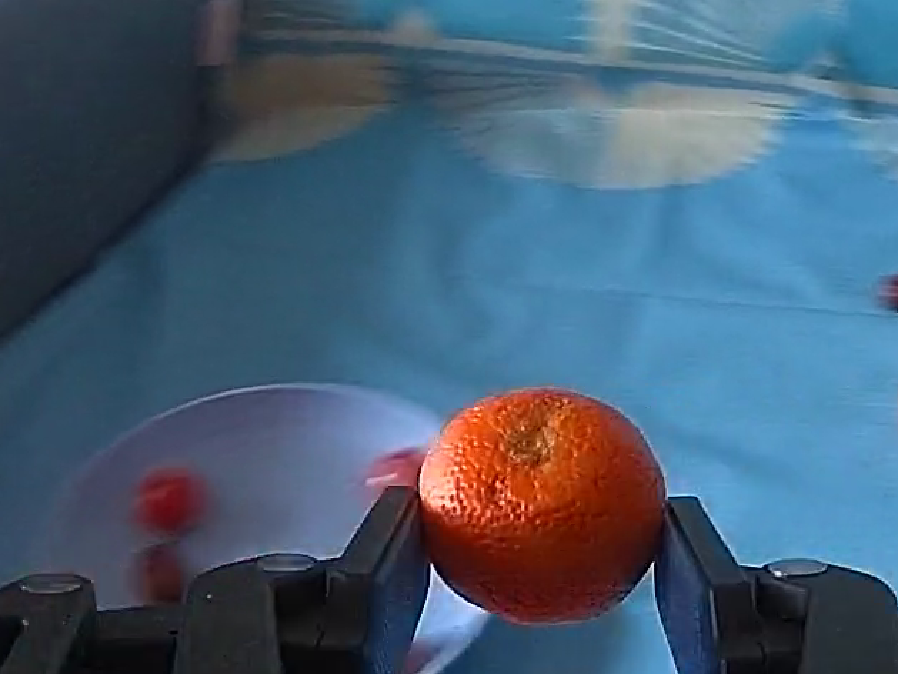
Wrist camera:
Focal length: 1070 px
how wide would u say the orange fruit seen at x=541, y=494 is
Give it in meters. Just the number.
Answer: 0.031
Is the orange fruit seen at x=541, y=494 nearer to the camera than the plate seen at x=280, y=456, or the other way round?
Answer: orange fruit
